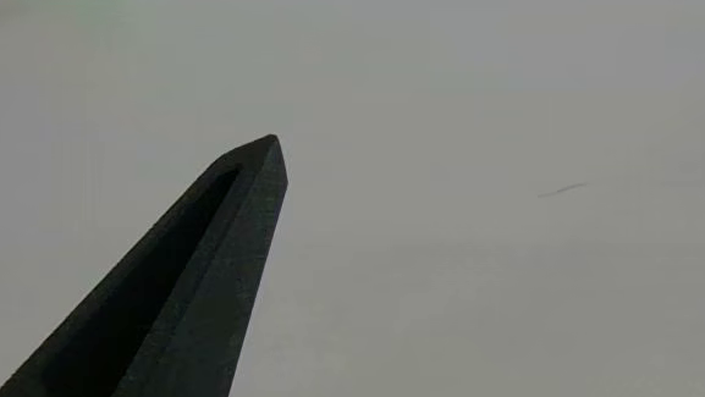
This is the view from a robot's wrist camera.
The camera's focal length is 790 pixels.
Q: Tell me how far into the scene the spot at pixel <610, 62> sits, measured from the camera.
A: 35.1 cm.
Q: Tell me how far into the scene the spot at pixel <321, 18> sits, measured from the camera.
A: 39.9 cm.
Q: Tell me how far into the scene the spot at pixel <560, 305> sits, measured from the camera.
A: 27.5 cm.
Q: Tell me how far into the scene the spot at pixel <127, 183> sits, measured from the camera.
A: 34.4 cm.
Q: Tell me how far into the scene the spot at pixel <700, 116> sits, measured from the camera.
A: 32.0 cm.
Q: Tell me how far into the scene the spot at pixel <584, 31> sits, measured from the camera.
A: 36.7 cm.
